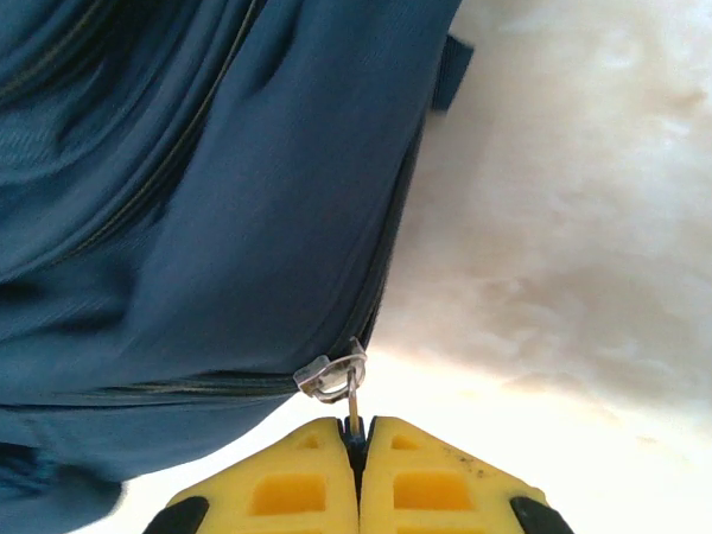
**Question:** Is point <424, 150> set back farther from the camera than point <425, 481>? Yes or no?
**Answer:** Yes.

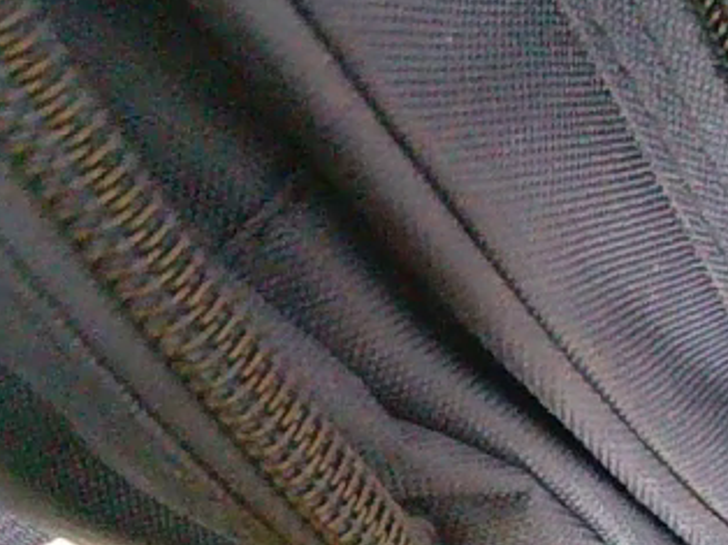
**Question:** Is point <5, 409> set back farther from the camera than point <40, 68>? Yes or no?
**Answer:** Yes.

